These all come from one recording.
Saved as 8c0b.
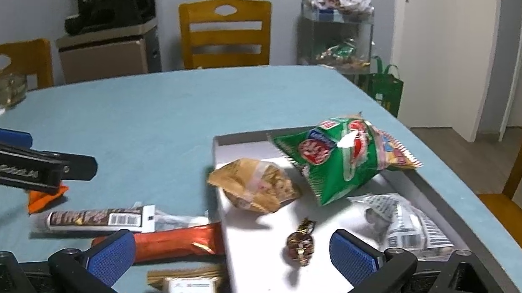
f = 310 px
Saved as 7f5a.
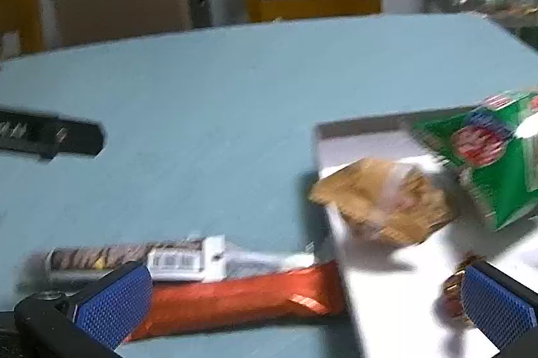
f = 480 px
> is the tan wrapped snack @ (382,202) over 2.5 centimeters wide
Yes.
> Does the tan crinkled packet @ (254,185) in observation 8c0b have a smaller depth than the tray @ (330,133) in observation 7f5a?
Yes.
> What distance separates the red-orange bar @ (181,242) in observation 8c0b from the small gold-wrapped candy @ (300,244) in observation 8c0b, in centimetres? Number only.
9
